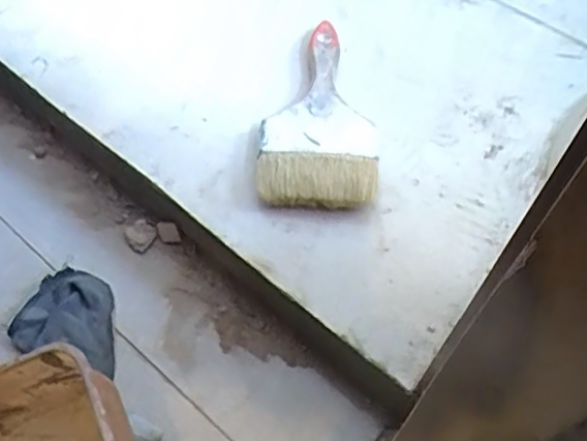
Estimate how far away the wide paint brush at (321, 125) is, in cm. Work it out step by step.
Edges: (322, 21), (322, 207)
True size across the view ≈ 16.1 cm
Size in the image = 207 - 21 = 186 px
Focal length ≈ 610 px
Distance from the camera = focal length · true size / size in the image = 610 · 16.1 / 186 = 52.8 cm
